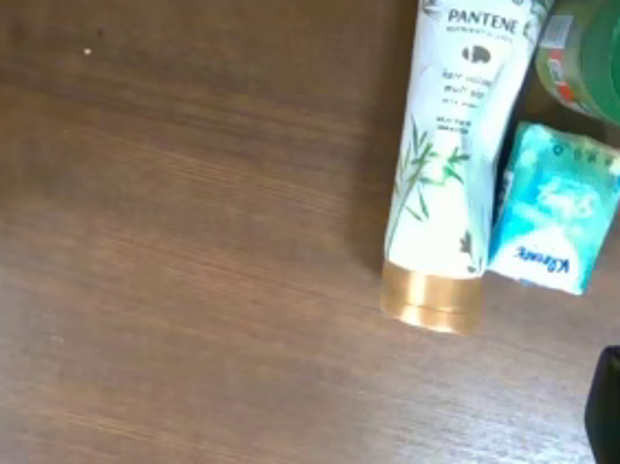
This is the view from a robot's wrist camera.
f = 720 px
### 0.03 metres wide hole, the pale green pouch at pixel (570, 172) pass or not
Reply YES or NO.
NO

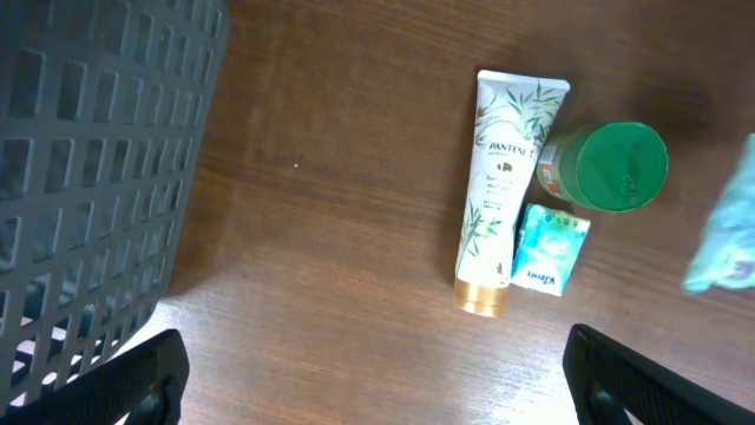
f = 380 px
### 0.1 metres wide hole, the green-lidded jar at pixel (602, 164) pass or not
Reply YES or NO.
YES

